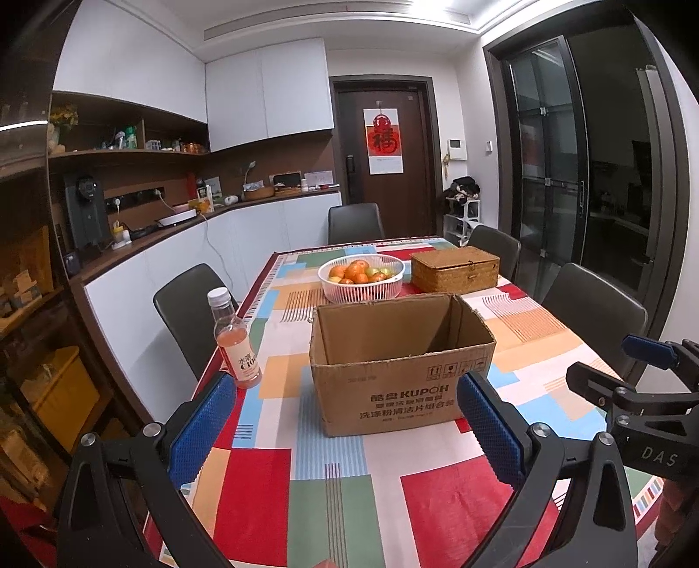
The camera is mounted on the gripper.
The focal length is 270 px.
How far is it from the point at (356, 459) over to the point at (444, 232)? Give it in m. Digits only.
2.52
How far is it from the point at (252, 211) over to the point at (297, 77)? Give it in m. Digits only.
1.17
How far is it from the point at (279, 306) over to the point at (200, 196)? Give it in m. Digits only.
1.43
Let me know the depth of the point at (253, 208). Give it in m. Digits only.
2.00
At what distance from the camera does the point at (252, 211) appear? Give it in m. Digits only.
2.01
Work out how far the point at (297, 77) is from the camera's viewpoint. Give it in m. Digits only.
1.56
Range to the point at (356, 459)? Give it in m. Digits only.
0.33
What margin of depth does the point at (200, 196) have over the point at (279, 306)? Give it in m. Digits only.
0.86
